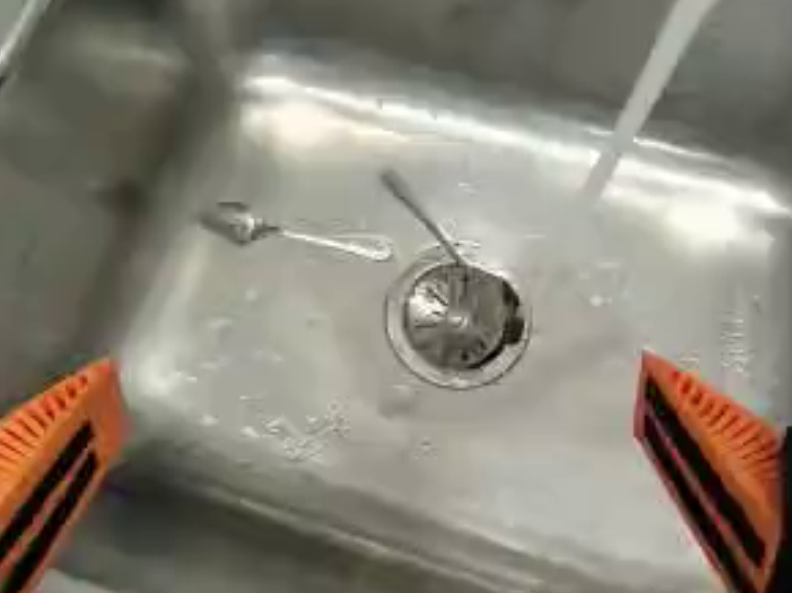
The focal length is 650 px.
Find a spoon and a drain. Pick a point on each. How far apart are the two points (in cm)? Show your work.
Spoon: pixel (230, 222), depth: about 53.3 cm
Drain: pixel (454, 318), depth: about 51.4 cm
Difference across the image: about 19.6 cm
Depth difference = 53.3 - 51.4 = 1.9 cm
Distance = sqrt(difference across the image^2 + depth difference^2) = sqrt(19.6^2 + 1.9^2) = 19.7 cm
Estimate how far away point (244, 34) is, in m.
0.528
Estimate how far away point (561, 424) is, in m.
0.483
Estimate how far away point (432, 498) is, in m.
0.471
